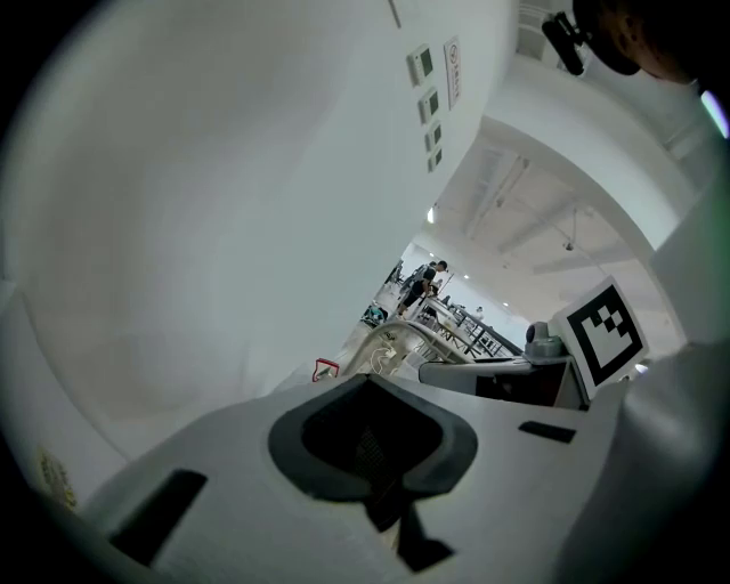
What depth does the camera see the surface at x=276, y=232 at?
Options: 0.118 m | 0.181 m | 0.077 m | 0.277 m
0.277 m
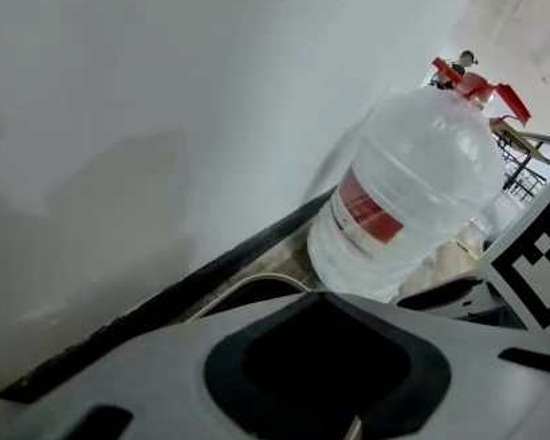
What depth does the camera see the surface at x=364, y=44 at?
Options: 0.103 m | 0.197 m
0.197 m
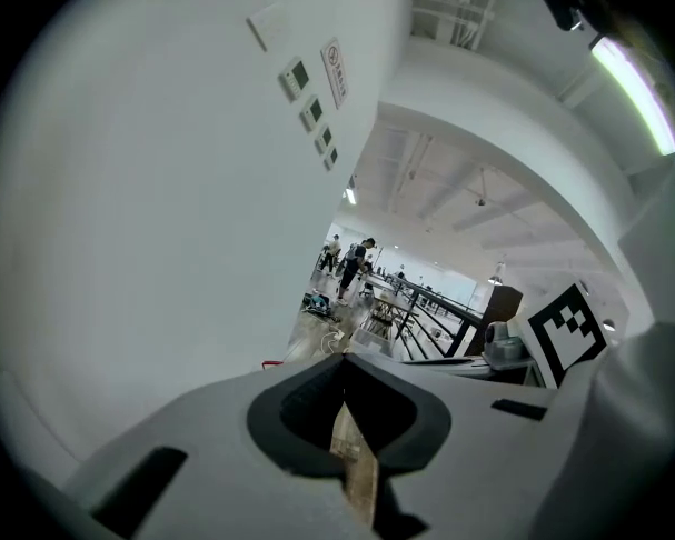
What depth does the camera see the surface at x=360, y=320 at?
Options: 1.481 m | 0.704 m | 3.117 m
3.117 m
